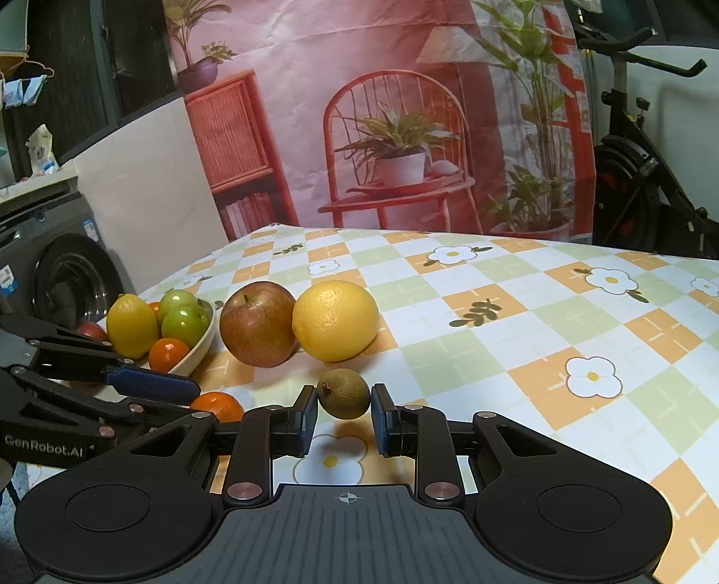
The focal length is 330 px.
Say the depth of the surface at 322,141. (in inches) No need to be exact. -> 31 in
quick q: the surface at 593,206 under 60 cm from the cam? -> Nope
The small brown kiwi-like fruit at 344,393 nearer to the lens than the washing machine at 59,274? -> Yep
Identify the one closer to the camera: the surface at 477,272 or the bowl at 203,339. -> The bowl at 203,339
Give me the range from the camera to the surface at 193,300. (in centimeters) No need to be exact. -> 32 cm
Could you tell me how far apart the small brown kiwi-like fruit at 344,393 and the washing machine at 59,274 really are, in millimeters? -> 1268 mm
